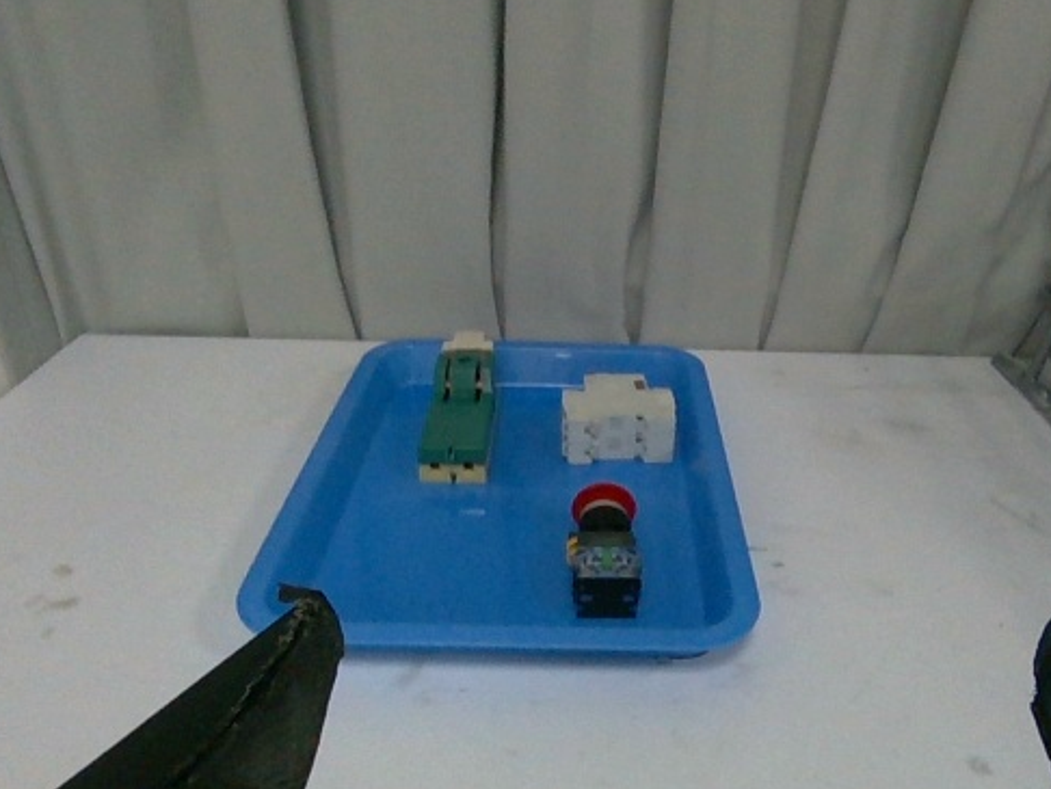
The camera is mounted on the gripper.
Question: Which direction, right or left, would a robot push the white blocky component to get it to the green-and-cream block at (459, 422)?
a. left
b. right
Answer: a

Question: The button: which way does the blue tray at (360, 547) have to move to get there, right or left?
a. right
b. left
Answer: a

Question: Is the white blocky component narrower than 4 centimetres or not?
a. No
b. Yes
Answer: a

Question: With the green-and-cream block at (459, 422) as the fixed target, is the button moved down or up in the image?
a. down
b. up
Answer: b

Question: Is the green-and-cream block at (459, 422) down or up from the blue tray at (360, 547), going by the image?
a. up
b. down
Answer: a

